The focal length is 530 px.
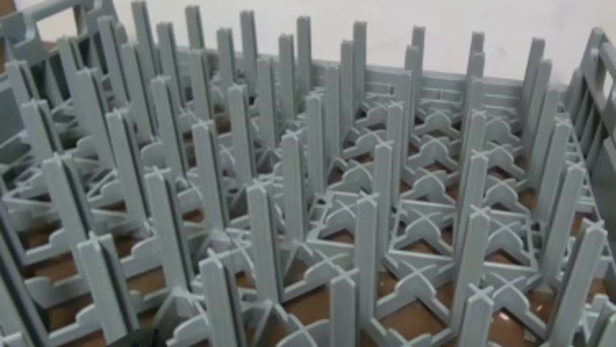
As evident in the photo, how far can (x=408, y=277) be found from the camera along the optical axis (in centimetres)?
30.5

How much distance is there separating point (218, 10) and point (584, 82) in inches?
15.80

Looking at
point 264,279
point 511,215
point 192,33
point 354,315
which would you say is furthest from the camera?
point 192,33

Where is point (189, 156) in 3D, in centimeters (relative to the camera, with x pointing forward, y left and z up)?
(44.2, 9.2, 1.4)

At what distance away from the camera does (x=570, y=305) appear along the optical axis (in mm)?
252

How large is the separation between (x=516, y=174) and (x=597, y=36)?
0.490ft

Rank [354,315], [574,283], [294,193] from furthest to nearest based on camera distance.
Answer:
[294,193], [574,283], [354,315]

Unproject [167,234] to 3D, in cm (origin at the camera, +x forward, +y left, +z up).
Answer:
(29.3, 7.2, -3.2)

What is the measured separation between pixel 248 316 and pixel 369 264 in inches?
2.91

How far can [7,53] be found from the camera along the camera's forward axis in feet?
1.507

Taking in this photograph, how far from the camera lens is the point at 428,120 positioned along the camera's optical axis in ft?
1.603

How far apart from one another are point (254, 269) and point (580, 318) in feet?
0.584

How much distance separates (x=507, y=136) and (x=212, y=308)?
0.324 metres

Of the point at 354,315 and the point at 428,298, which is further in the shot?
the point at 428,298

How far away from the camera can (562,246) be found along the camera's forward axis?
0.291 meters

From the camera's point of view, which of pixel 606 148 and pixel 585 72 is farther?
pixel 585 72

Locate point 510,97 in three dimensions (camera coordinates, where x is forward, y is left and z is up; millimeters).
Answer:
(508, -202, 76)

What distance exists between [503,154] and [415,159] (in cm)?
7.4

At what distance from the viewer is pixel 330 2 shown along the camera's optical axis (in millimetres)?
581

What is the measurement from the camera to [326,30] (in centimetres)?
59.8

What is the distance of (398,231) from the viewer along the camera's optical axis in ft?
1.173

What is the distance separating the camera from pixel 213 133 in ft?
1.056

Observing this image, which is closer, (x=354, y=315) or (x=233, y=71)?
(x=354, y=315)
